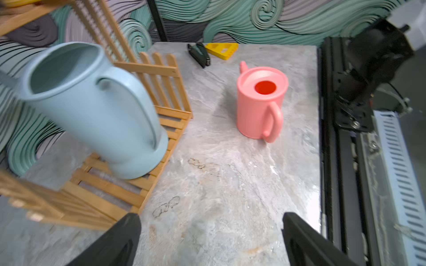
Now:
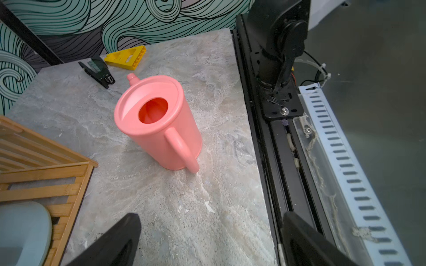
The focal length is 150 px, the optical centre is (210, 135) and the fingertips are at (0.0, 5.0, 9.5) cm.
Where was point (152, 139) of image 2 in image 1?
[259, 105]
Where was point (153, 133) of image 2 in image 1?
[262, 101]
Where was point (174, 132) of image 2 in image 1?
[276, 106]
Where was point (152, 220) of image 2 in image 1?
[229, 163]
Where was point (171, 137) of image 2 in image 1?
[274, 108]
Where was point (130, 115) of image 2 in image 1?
[249, 85]
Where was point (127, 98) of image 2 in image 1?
[248, 74]
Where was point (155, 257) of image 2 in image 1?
[228, 185]
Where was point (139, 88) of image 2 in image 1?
[258, 71]
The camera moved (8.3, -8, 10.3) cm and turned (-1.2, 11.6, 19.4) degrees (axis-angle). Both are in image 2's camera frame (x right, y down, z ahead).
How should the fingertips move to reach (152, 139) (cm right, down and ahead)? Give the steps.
Same point in image 1: (259, 105)
Lens distortion: small
Corrected for the turn = (259, 105) rotated by (1.2, -11.6, -19.4) degrees = (215, 94)
Shift in x = 215 − 152 = 63 px
Pixels from centre = 215 − 210 = 5 px
Depth = (focal length × move right − pixels from centre × move ahead) / shift = (150 × 8.3 − 5 × 10.3) / 63 = (1245 − 51.5) / 63 = 1193.5 / 63 = 18.9 cm
Right of the camera = (x − centre x) × depth / focal length = (152 − 210) × 18.9 / 150 = -7.3 cm
Down from the camera = (y − centre y) × depth / focal length = (139 − 135) × 18.9 / 150 = 0.5 cm
Offset = (right, down, depth) − fingertips = (-7.3, 0.5, 18.9) − (0.0, 5.0, 9.5) = (-7.3, -4.5, 9.4) cm
If I closed now, would that point be between the fingertips? no
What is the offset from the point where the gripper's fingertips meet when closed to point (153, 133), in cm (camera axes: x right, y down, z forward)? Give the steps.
Same point in image 1: (262, 101)
Lens distortion: small
Corrected for the turn = (262, 101) rotated by (1.2, -11.6, -19.4) degrees = (217, 89)
Shift in x = 217 − 153 = 64 px
Pixels from centre = 217 − 210 = 7 px
Depth = (focal length × move right − pixels from centre × move ahead) / shift = (150 × 8.3 − 7 × 10.3) / 64 = (1245 − 72.1) / 64 = 1172.9 / 64 = 18.3 cm
Right of the camera = (x − centre x) × depth / focal length = (153 − 210) × 18.3 / 150 = -7.0 cm
Down from the camera = (y − centre y) × depth / focal length = (133 − 135) × 18.3 / 150 = -0.2 cm
Offset = (right, down, depth) − fingertips = (-7.0, -0.2, 18.3) − (0.0, 5.0, 9.5) = (-7.0, -5.2, 8.8) cm
If I closed now, would that point be between the fingertips? no
